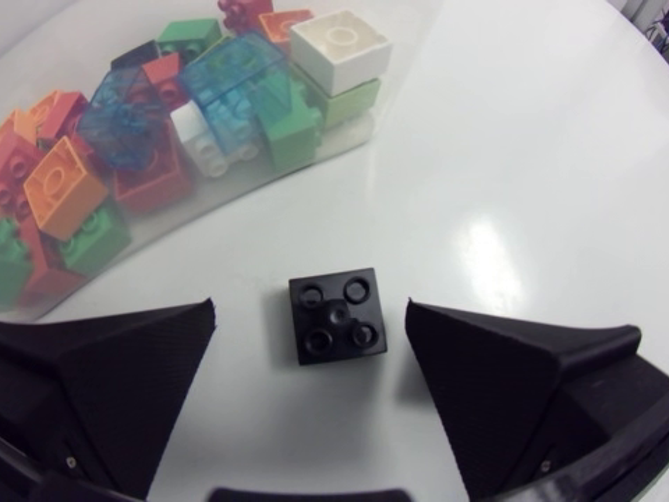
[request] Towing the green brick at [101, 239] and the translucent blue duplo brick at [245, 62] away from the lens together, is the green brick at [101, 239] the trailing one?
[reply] no
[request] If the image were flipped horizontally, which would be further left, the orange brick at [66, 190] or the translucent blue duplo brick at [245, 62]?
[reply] the translucent blue duplo brick
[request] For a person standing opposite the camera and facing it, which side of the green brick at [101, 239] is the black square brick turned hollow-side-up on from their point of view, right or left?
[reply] left
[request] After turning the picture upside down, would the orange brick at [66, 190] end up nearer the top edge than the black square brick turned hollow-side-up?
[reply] no
